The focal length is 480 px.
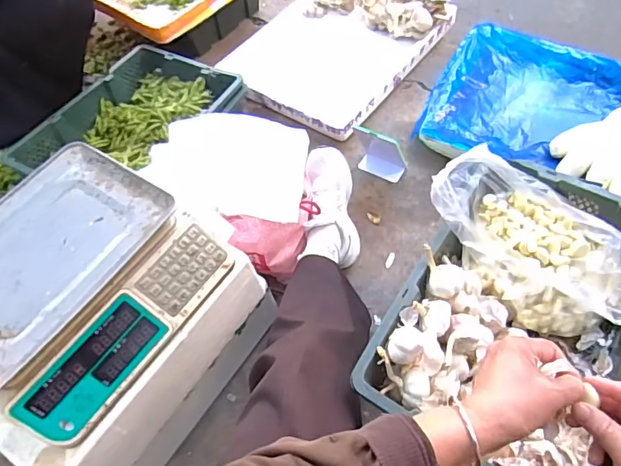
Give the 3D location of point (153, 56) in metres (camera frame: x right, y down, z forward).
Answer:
(-0.414, -0.476, 1.338)

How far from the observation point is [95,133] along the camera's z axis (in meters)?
1.264

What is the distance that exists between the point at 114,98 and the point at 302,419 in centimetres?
104.4

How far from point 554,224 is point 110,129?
1.061 m

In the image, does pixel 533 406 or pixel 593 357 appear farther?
pixel 593 357

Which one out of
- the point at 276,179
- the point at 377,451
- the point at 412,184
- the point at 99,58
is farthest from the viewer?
the point at 99,58

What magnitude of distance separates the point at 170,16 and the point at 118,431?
1.078 meters

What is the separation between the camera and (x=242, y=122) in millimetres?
944

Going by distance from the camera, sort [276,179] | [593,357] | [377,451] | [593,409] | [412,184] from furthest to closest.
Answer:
[412,184] > [276,179] > [593,357] > [593,409] > [377,451]

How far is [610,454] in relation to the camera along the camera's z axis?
1.209 ft

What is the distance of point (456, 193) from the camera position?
30.01 inches

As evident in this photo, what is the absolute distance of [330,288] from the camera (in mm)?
823

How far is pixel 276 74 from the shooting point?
135.0cm

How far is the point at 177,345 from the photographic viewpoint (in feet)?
2.360

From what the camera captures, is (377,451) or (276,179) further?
(276,179)

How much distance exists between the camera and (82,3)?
1.093m

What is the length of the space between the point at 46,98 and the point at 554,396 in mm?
1267

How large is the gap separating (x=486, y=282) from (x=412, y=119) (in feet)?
2.101

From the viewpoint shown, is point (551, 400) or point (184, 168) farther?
point (184, 168)

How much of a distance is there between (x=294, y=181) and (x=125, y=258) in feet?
1.072

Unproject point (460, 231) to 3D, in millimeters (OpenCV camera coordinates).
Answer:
(231, -2, 717)

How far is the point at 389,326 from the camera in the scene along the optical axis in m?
0.669

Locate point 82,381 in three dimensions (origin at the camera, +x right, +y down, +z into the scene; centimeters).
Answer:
(-28.8, 18.9, 65.0)
